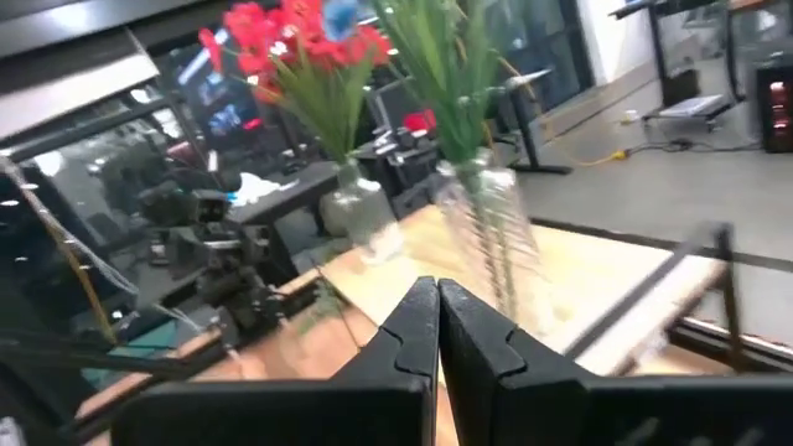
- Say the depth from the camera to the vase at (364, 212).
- It's 48.2 centimetres away.
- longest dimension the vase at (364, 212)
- 12.8 centimetres.
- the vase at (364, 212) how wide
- Roughly 6.2 centimetres.
